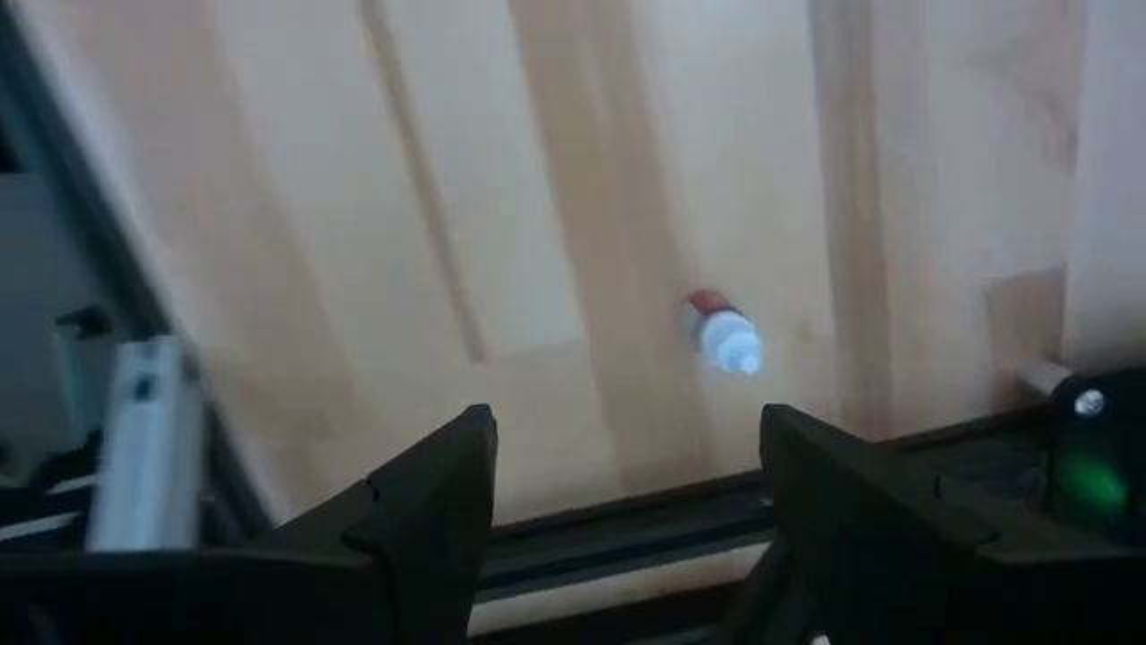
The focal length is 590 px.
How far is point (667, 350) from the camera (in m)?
0.21
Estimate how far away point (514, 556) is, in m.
0.22
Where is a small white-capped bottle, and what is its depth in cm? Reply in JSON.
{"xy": [722, 332], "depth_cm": 17.4}
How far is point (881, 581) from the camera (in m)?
0.07
